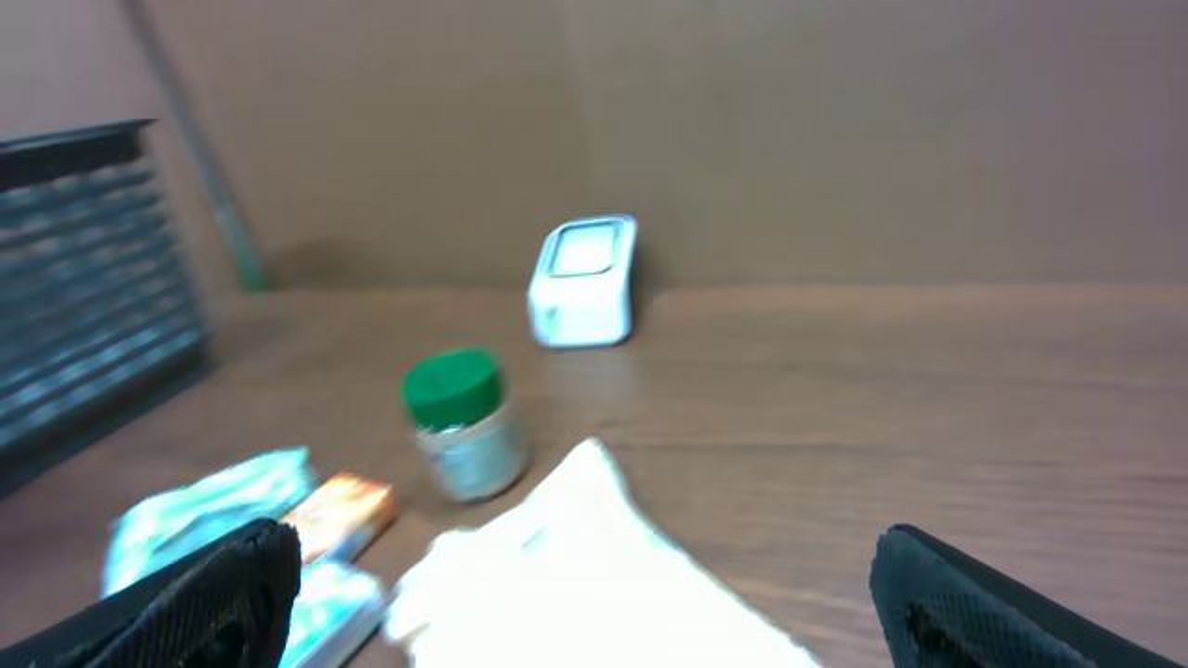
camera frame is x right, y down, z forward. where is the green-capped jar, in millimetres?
(-73, 72, 379)
